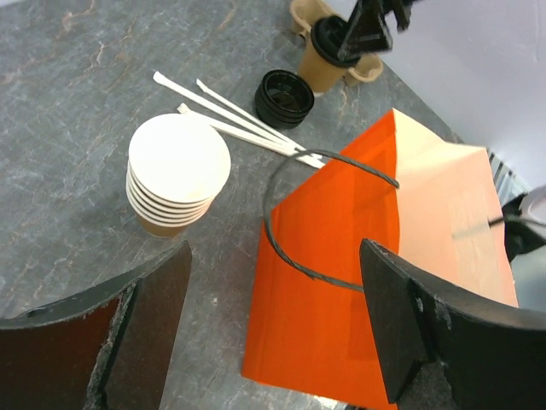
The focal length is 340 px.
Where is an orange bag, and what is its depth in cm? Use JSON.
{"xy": [310, 339], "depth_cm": 27.5}
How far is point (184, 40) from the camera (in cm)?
55.1
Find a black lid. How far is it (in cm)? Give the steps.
Pixel: (328, 32)
Endpoints: (324, 18), (341, 66)
Span in the image = √((341 - 324)² + (66 - 18)²) = 51 px
True span ≈ 7.6 cm
Distance = focal length × true span / span in the image = 340 × 7.6 / 51 = 50.7 cm
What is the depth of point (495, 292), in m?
0.256
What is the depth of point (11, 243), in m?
0.356
